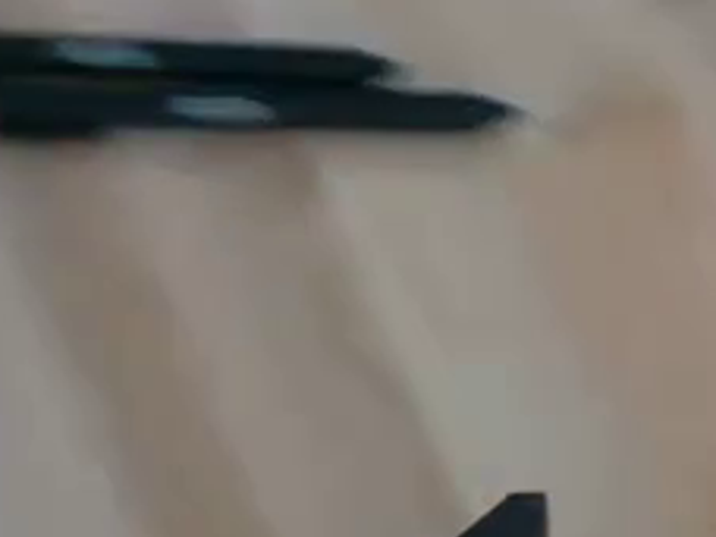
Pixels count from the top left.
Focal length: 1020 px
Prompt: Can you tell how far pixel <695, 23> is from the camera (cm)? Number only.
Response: 25.4

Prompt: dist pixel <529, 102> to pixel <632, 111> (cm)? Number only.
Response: 2.6

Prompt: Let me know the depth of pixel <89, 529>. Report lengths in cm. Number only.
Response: 25.3

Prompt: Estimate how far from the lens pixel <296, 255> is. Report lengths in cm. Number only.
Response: 26.0

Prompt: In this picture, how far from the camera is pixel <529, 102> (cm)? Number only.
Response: 25.8

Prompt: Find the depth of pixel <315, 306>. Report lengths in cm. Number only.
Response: 25.5

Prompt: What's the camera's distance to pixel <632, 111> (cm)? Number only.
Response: 25.1

